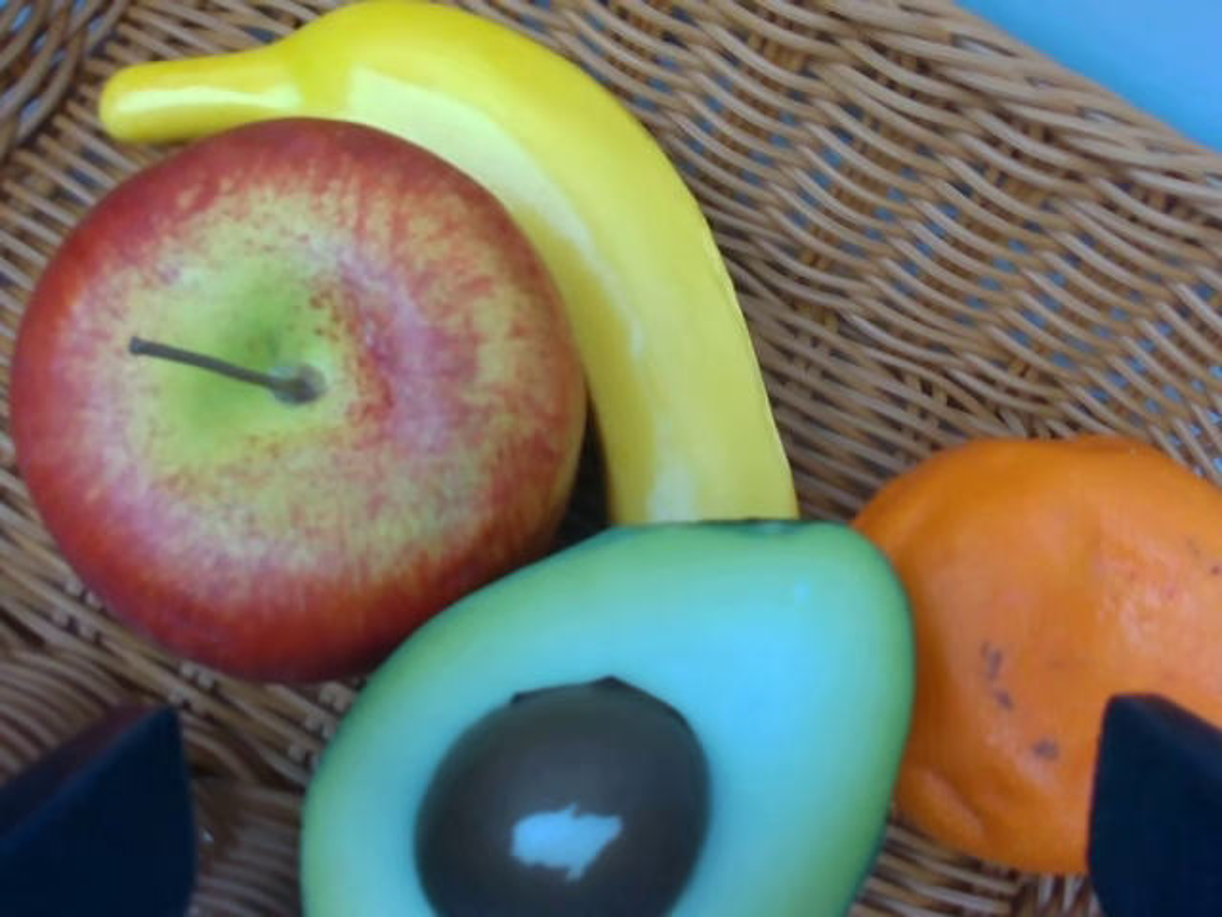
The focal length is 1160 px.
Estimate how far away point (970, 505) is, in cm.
17.4
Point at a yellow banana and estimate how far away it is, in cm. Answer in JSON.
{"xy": [611, 306], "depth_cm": 18.9}
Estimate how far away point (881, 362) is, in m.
0.231
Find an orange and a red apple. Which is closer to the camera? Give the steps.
Orange: at (1014, 650), depth ≈ 16.7 cm
Red apple: at (285, 384), depth ≈ 14.5 cm
Compare the depths: 14.5 < 16.7
Answer: red apple
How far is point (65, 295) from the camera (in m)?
0.143
